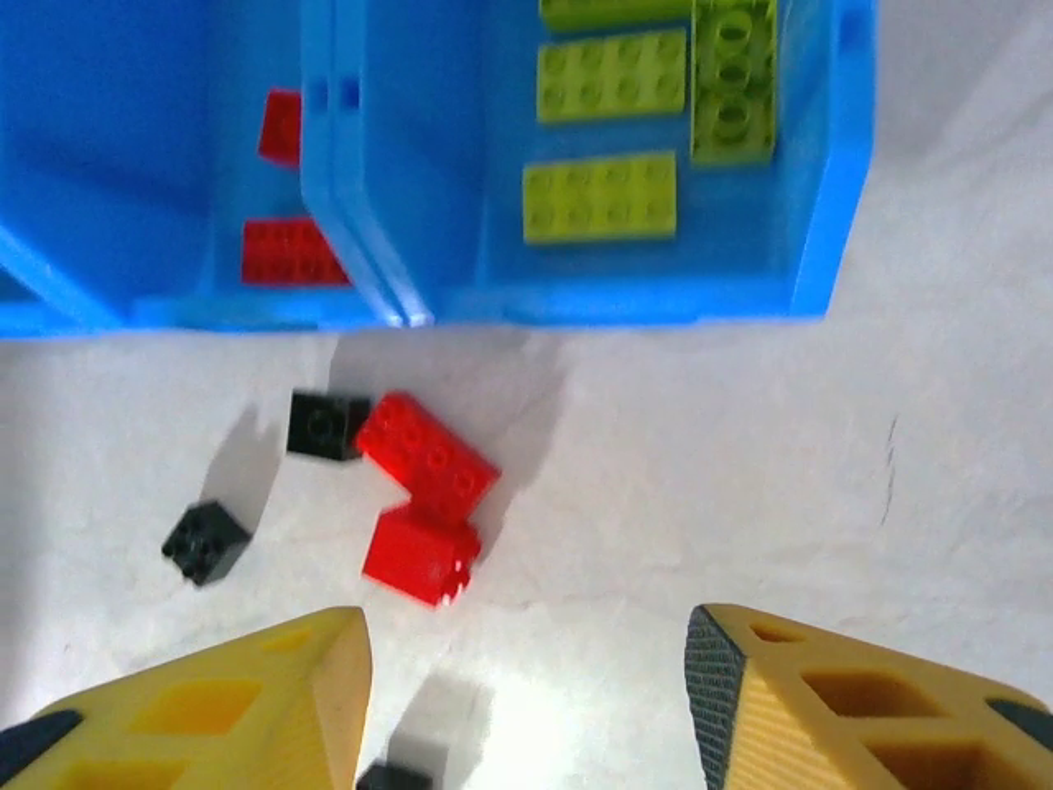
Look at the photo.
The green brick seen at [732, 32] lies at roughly 10 inches from the camera.
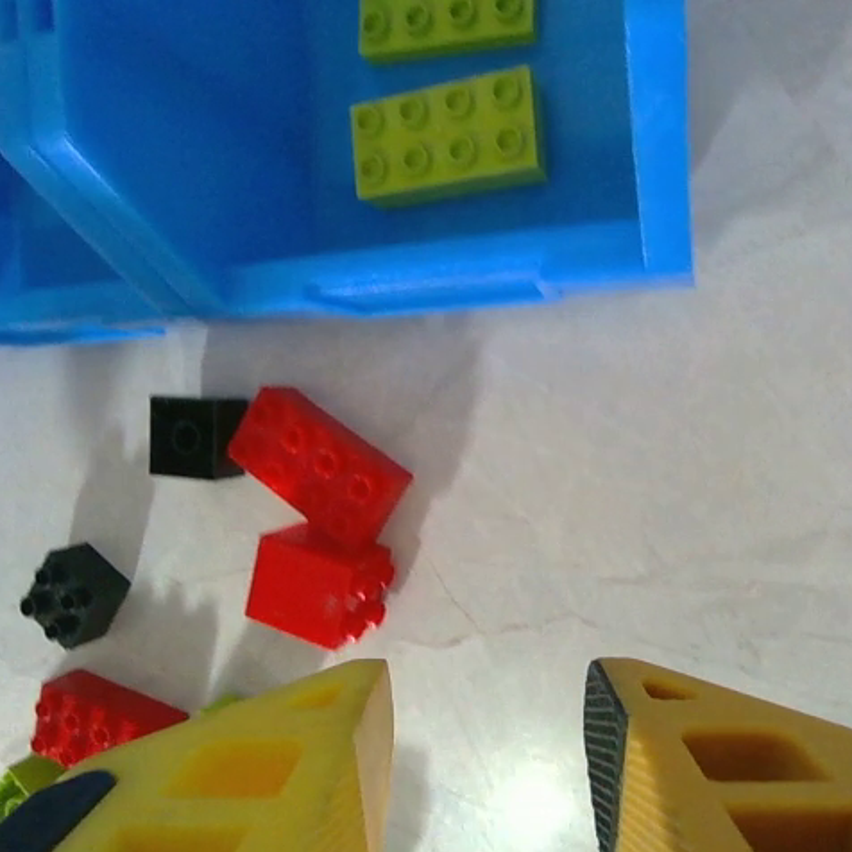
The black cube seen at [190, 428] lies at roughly 11 inches from the camera.
